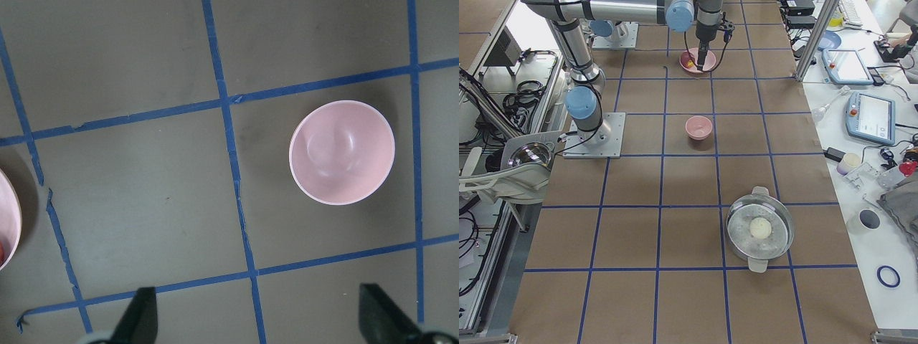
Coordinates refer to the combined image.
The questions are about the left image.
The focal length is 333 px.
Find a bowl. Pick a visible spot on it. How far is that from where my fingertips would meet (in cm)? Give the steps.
Where the fingertips would meet: at (255, 292), depth ≈ 16.0 cm
Bowl: at (342, 152), depth ≈ 42.0 cm
Ahead = object depth - fingertip depth = 42.0 - 16.0 = 26.0 cm
Right of the fingertips ≈ 12.9 cm
Down from the fingertips ≈ -8.3 cm
Total distance = √(ahead² + right² + down²) = √(26.0² + 12.9² + (-8.3)²) = 30.2 cm
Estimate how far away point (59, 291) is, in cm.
45.8
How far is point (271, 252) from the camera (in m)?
0.458
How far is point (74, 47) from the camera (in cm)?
38.3
